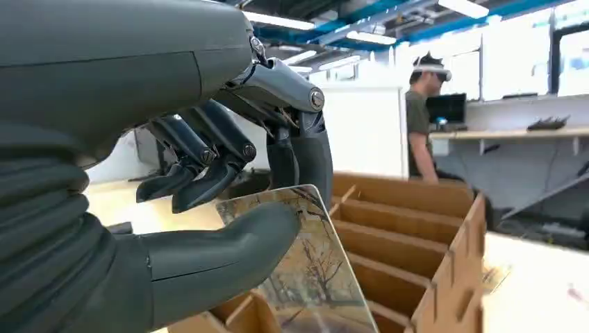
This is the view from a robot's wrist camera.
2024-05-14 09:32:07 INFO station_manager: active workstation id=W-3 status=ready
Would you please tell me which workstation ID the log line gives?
The workstation ID in the log line is W-3.
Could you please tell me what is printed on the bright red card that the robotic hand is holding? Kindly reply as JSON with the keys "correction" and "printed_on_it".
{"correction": "The card is not bright red; it is mostly brownish and grey.", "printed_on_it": "a picture that includes a bare tree"}
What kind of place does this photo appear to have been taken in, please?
It appears to be a bright indoor workspace or lab with large windows and ceiling lights.
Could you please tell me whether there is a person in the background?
Yes, there is.
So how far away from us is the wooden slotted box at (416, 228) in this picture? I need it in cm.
approx. 20.3 centimetres
